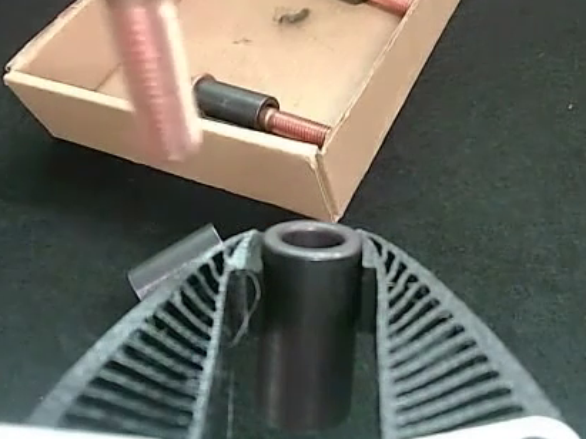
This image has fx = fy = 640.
To grasp the upright sleeve, what opening width is needed? Measure in centimeters.
=> Roughly 1.8 cm.
What's the overall length of the upright sleeve? Measure in centimeters.
=> Roughly 4.1 cm.
From the camera, how far is the upright sleeve? Measure in centimeters.
=> Roughly 11.9 cm.
